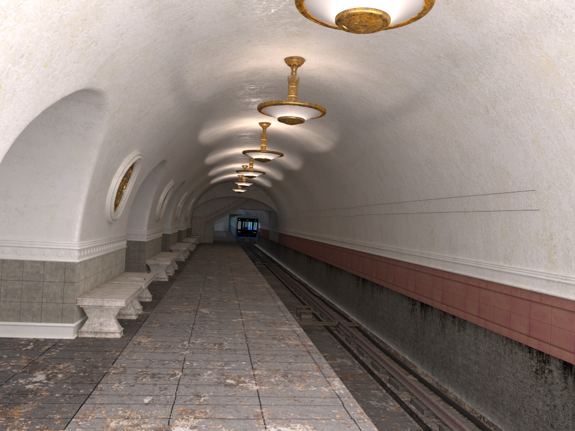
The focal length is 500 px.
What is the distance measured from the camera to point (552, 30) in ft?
14.1

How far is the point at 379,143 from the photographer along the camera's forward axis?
31.2 ft

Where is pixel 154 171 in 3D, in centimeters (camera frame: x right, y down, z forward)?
(-313, -104, 1170)

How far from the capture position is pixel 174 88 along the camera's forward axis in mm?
6937

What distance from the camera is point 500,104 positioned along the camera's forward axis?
5.64 meters

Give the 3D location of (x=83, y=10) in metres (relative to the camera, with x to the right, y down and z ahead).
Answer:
(-1.47, -1.48, 3.59)

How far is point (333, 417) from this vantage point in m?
4.22

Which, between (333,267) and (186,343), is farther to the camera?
(333,267)

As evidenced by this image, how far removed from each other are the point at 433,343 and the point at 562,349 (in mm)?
3550

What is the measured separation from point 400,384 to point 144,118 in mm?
5836

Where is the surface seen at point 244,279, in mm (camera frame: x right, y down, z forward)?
(-1190, 1766, 13798)

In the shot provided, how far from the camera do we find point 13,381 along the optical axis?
183 inches

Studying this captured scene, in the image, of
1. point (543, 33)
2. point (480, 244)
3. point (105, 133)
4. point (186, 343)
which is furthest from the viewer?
point (480, 244)

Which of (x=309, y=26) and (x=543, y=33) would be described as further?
(x=309, y=26)

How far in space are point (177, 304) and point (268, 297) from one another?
7.33 ft

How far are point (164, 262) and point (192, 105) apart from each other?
207 inches

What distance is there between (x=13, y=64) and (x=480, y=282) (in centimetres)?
641

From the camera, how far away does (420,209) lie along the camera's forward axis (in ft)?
30.4

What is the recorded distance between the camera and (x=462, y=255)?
7803 mm

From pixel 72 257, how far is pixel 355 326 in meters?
8.39

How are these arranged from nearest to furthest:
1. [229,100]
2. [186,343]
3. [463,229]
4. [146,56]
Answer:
[146,56] → [186,343] → [463,229] → [229,100]

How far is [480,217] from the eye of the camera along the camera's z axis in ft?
23.6

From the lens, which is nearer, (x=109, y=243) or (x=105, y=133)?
(x=105, y=133)
